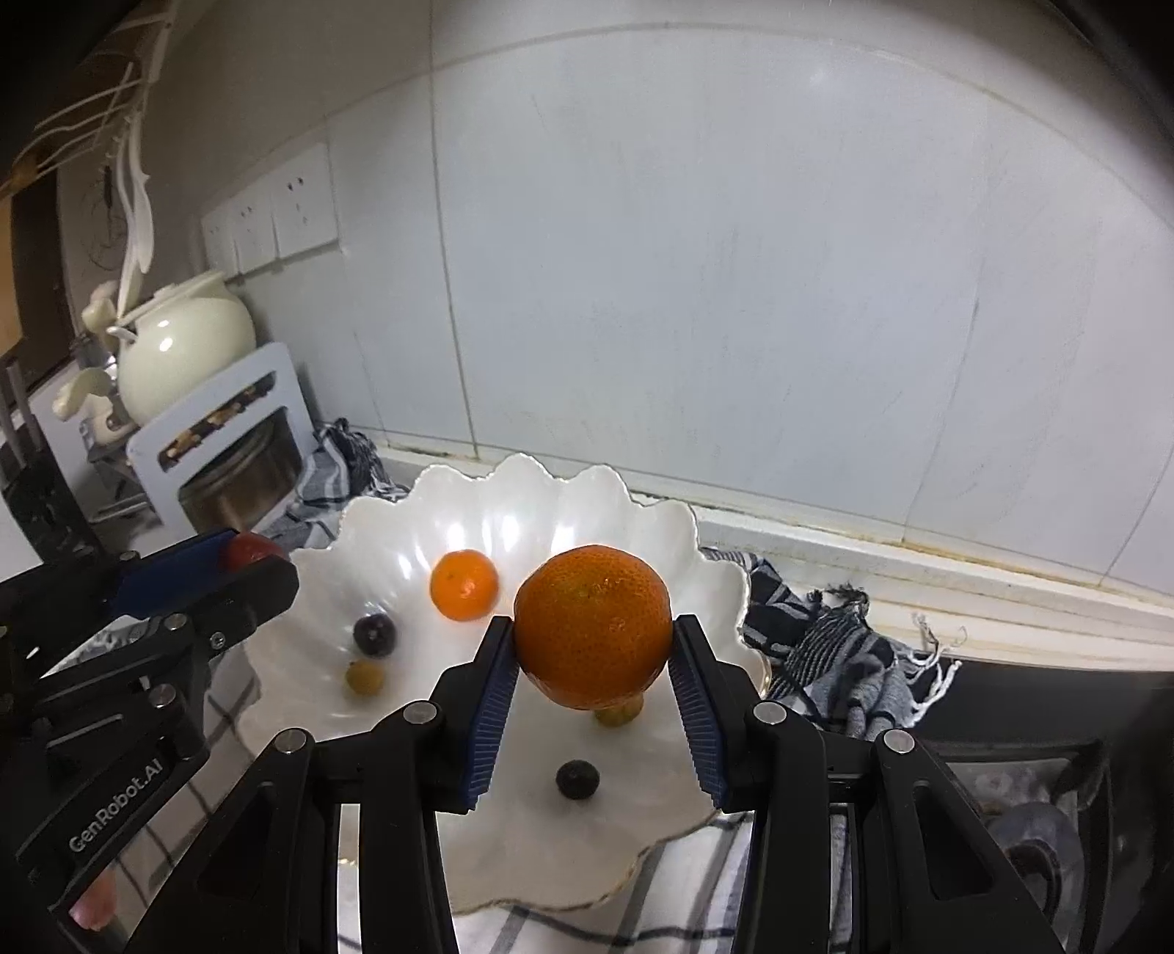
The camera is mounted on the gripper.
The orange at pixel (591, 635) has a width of 0.042 metres.
